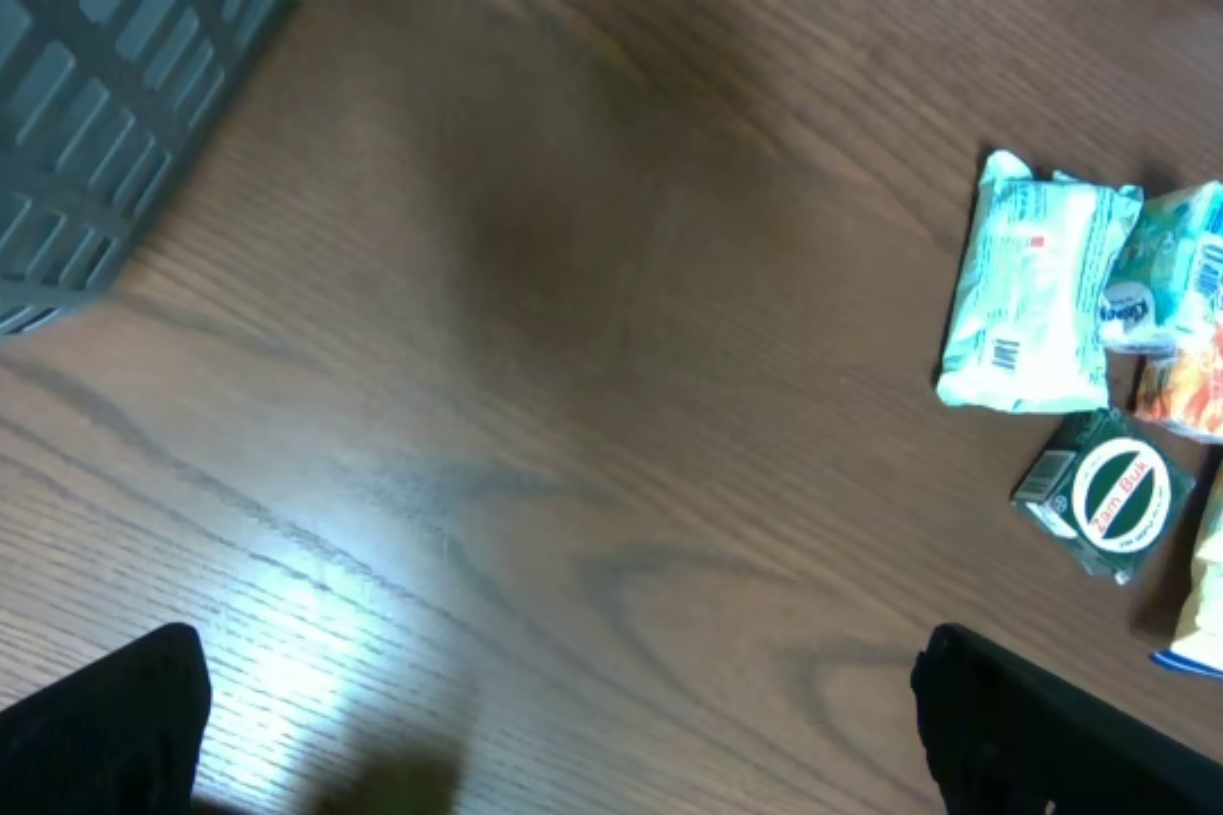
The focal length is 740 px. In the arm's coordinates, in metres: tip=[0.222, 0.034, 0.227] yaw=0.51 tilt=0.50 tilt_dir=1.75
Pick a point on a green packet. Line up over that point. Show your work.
Green packet: at (1101, 490)
Spot straight below the gripper: (459, 488)
Gap right in the picture ≈ 0.308 m
Gap up in the picture ≈ 0.000 m
Picture right, in the arm's axes = (cos(yaw), sin(yaw)) = (cos(0.51), sin(0.51)) = (0.873, 0.488)
Picture up, in the arm's axes = (-sin(yaw), cos(yaw)) = (-0.488, 0.873)
Move = gap right × picture right + gap up × picture up = 0.308 × (0.873, 0.488) + 0.000 × (-0.488, 0.873) = (0.269, 0.150) m
Goal = tip + move = (0.222, 0.034) + (0.269, 0.150) = (0.491, 0.184) m
Distance to move = √(0.269² + 0.150²) = 0.308 m
Lined up before the move (within 0.02 m)? 0.308 ≥ 0.02, so no
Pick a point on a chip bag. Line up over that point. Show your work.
Chip bag: at (1052, 225)
Spot straight below the gripper: (459, 488)
Gap right in the picture ≈ 0.269 m
Gap up in the picture ≈ 0.125 m
Picture right, in the arm's axes = (cos(yaw), sin(yaw)) = (cos(0.51), sin(0.51)) = (0.873, 0.488)
Picture up, in the arm's axes = (-sin(yaw), cos(yaw)) = (-0.488, 0.873)
Move = gap right × picture right + gap up × picture up = 0.269 × (0.873, 0.488) + 0.125 × (-0.488, 0.873) = (0.174, 0.240) m
Goal = tip + move = (0.222, 0.034) + (0.174, 0.240) = (0.396, 0.274) m
Distance to move = √(0.174² + 0.240²) = 0.296 m
Lined up before the move (within 0.02 m)? 0.296 ≥ 0.02, so no
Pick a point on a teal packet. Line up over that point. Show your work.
Teal packet: at (1172, 268)
Spot straight below the gripper: (459, 488)
Gap right in the picture ≈ 0.318 m
Gap up in the picture ≈ 0.104 m
Picture right, in the arm's axes = (cos(yaw), sin(yaw)) = (cos(0.51), sin(0.51)) = (0.873, 0.488)
Picture up, in the arm's axes = (-sin(yaw), cos(yaw)) = (-0.488, 0.873)
Move = gap right × picture right + gap up × picture up = 0.318 × (0.873, 0.488) + 0.104 × (-0.488, 0.873) = (0.227, 0.246) m
Goal = tip + move = (0.222, 0.034) + (0.227, 0.246) = (0.449, 0.280) m
Distance to move = √(0.227² + 0.246²) = 0.335 m
Lined up before the move (within 0.02 m)? 0.335 ≥ 0.02, so no
